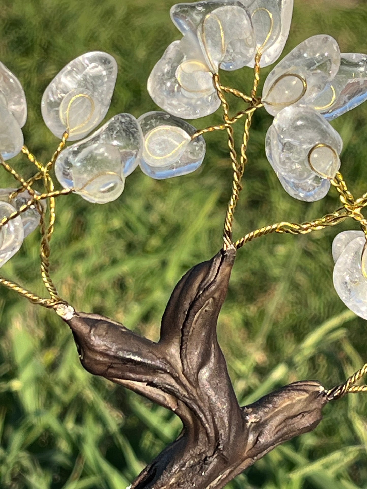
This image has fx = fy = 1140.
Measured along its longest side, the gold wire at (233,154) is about 36 mm.
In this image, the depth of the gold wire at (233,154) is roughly 206 mm.
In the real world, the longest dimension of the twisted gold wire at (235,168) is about 31 mm.
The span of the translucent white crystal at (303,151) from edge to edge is 14 mm.
